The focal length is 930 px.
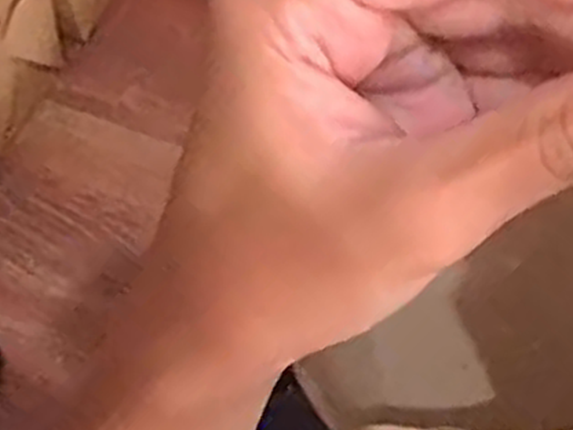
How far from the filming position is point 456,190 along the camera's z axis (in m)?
0.16

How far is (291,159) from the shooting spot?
16.7cm

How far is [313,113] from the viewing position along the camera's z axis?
16.6 cm

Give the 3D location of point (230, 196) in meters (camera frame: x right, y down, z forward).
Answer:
(-0.009, -0.003, 0.173)

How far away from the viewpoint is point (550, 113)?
15.3 centimetres

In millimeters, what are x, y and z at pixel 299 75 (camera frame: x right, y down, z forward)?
(3, -24, 165)

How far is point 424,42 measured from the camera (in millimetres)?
180

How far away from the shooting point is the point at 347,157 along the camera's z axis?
6.55 inches

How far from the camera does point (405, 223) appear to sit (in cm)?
16.2

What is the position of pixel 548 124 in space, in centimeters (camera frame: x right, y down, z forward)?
(4.4, -1.5, 15.3)

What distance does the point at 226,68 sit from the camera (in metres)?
0.17

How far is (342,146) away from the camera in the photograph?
0.17 m

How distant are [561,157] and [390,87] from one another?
0.04 meters
